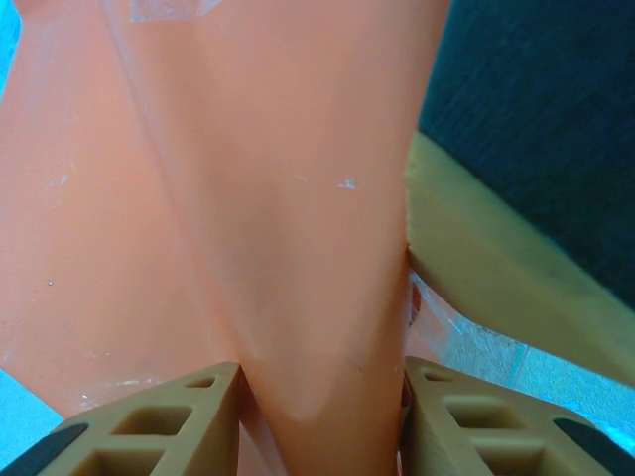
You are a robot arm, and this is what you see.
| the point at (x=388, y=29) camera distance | 8 cm |
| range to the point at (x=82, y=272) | 12 cm |
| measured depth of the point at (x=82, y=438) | 6 cm |
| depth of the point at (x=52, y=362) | 13 cm |
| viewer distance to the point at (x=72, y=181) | 14 cm |
